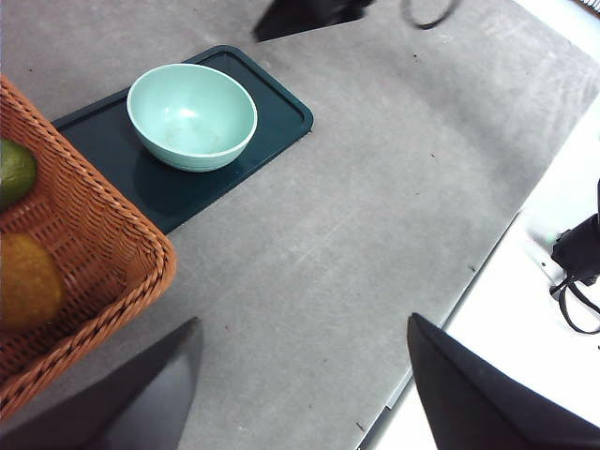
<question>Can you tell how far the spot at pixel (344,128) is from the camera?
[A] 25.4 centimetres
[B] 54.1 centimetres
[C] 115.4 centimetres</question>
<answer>[B] 54.1 centimetres</answer>
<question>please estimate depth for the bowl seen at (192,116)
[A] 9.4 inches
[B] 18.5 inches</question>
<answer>[B] 18.5 inches</answer>
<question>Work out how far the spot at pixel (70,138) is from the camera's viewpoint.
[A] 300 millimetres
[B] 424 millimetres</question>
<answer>[B] 424 millimetres</answer>
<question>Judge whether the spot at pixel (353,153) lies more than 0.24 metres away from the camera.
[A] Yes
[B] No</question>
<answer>[A] Yes</answer>
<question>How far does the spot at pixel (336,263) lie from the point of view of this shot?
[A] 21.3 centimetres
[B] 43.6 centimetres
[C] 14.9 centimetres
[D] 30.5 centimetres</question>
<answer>[B] 43.6 centimetres</answer>
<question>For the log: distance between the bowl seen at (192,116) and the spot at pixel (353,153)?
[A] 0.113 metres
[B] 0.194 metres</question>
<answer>[B] 0.194 metres</answer>
